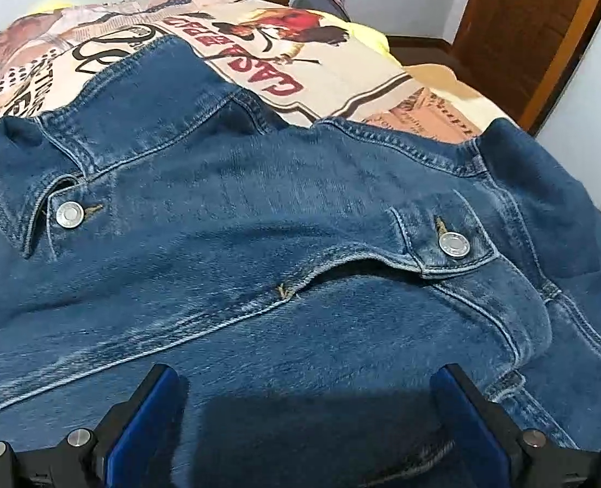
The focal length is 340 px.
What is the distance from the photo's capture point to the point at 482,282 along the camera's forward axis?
0.458 feet

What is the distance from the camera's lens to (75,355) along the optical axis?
4.81 inches

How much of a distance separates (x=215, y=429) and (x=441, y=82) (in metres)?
0.379

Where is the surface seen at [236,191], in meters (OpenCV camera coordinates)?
(-0.035, -0.029, 0.182)

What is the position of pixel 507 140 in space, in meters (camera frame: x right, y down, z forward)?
(0.137, -0.073, 0.185)

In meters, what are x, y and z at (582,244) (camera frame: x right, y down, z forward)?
(0.174, -0.005, 0.152)

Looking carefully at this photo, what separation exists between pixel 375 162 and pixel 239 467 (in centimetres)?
18.7

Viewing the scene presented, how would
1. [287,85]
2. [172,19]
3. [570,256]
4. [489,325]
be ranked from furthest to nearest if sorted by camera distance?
[172,19] → [287,85] → [570,256] → [489,325]

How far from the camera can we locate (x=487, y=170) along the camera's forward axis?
0.688 ft

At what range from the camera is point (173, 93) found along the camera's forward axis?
0.189 metres

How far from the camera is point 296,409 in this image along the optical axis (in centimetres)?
11.5

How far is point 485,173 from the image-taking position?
8.26 inches

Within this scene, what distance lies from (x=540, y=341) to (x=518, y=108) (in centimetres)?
185.8

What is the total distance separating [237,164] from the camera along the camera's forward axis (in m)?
0.191

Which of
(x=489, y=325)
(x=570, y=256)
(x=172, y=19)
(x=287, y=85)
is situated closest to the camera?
(x=489, y=325)

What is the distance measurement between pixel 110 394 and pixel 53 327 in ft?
0.171

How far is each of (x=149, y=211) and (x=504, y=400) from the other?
0.640ft

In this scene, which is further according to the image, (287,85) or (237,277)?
(287,85)

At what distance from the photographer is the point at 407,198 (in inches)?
7.88

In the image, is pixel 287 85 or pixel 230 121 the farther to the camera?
pixel 287 85

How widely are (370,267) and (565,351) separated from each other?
4.64 inches

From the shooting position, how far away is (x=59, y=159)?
167mm
